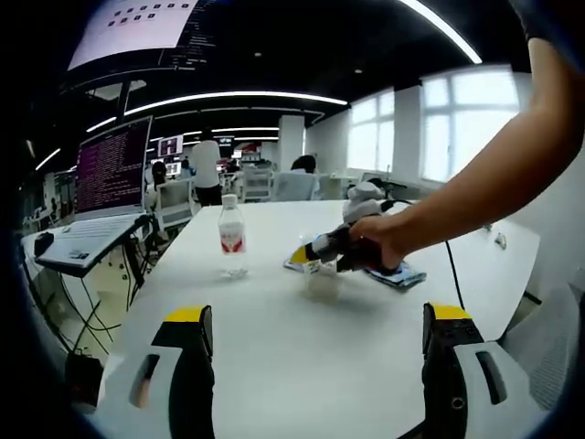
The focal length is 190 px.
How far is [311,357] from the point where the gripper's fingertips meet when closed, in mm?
159

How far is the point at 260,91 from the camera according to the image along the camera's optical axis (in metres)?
3.291

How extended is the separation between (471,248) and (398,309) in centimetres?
52.5

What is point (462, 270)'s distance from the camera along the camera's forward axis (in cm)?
42.0

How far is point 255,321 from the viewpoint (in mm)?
278

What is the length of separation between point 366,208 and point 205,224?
0.684 meters

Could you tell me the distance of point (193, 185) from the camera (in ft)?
8.128

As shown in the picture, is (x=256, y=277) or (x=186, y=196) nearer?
(x=256, y=277)

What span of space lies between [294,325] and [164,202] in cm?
205.1

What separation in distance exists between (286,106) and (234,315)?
5725mm

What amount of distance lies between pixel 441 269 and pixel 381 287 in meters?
0.216

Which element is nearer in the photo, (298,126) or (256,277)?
(256,277)

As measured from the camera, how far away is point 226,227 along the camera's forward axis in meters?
0.354

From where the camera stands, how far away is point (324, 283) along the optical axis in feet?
1.288

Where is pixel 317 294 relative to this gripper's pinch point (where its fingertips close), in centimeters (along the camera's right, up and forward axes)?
(1.4, -8.3, 23.1)

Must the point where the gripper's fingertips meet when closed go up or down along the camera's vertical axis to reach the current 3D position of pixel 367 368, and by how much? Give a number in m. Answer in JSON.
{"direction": "down", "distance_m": 0.138}

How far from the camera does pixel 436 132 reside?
2219 millimetres

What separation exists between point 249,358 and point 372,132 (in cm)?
438.6

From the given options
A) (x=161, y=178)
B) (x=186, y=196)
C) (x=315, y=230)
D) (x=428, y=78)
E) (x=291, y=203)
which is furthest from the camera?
(x=428, y=78)

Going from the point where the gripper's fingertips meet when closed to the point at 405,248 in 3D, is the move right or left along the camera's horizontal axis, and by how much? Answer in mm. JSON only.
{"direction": "right", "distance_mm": 123}

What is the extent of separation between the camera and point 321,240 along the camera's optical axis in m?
0.314

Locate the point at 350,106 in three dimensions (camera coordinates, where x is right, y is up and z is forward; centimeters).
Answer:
(101.5, 311.0, 433.1)

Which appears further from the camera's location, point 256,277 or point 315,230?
point 315,230

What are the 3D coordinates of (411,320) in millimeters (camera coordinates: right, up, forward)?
(174, -166, 276)

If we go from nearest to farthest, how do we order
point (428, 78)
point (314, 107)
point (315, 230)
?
1. point (315, 230)
2. point (428, 78)
3. point (314, 107)

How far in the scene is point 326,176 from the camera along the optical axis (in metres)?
2.436

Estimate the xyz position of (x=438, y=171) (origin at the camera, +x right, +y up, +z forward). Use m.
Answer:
(1.865, 0.793, 2.341)
